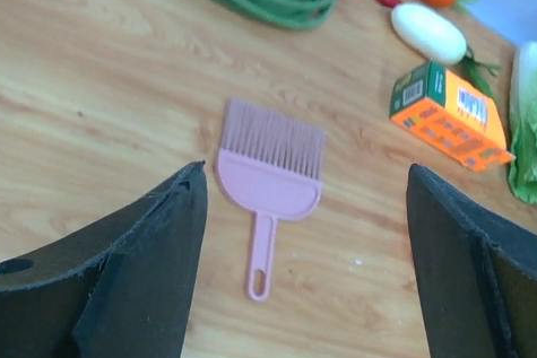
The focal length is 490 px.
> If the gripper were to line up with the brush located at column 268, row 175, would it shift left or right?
left
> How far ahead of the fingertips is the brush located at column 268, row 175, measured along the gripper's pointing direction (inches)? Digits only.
7.4
